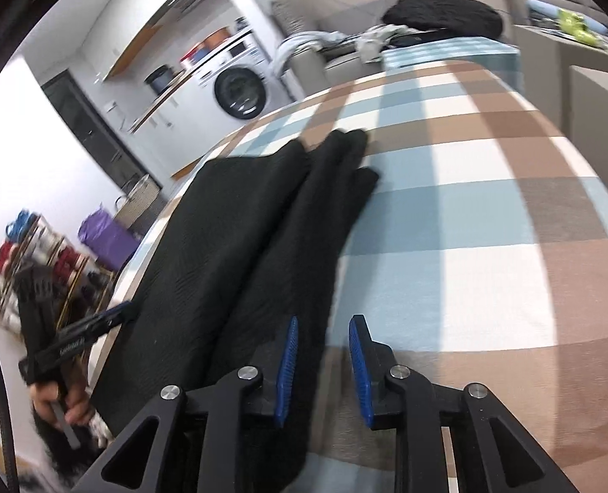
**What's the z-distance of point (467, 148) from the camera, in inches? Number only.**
7.8

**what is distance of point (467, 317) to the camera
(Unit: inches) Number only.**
4.6

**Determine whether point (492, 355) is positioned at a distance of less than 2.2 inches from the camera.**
No.

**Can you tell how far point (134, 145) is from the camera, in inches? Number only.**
90.0

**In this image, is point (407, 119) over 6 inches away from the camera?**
Yes.

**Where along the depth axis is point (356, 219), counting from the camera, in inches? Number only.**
8.1

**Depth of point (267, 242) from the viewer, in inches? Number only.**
7.6

